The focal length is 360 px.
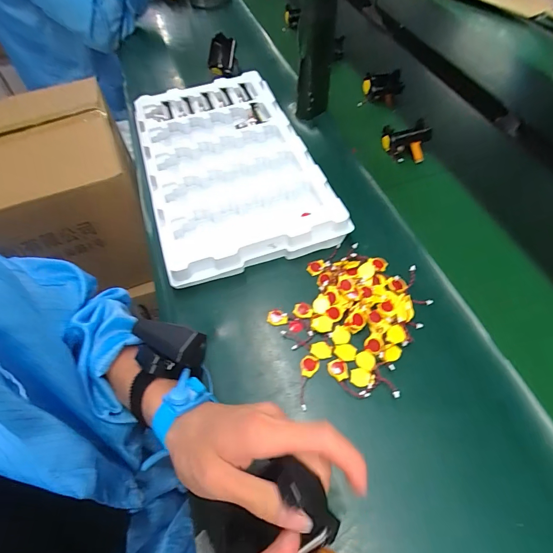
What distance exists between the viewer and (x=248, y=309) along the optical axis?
18.14 inches

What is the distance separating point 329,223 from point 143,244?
0.353m

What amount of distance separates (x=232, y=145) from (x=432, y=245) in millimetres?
374

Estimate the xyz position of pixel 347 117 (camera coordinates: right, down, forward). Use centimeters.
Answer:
(13.1, -29.2, 66.2)

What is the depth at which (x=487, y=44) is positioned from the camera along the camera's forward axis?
0.933 metres

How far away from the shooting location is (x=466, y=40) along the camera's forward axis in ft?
3.198

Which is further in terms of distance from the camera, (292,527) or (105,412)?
(105,412)

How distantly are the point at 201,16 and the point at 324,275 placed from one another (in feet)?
3.471

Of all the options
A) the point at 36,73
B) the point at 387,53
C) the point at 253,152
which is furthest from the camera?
the point at 36,73

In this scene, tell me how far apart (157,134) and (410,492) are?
63.7cm

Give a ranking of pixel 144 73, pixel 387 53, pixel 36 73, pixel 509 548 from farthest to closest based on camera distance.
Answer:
pixel 36 73 > pixel 144 73 > pixel 387 53 > pixel 509 548

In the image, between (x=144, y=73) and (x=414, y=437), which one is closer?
(x=414, y=437)

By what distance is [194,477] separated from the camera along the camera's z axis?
23.5 cm

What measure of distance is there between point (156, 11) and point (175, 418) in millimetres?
1257

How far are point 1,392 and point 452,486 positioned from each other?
0.372 metres

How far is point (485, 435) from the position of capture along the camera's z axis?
0.352 meters

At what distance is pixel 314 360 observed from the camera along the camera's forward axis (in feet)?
1.357

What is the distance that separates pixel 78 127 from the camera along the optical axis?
60.1 cm

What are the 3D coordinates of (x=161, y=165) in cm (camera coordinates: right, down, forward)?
(-18.6, -17.9, 58.0)

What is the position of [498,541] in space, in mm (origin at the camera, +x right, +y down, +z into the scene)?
(190, 227, 309)

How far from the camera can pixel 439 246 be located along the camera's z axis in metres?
0.586

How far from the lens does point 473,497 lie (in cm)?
32.8

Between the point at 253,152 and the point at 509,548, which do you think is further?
the point at 253,152
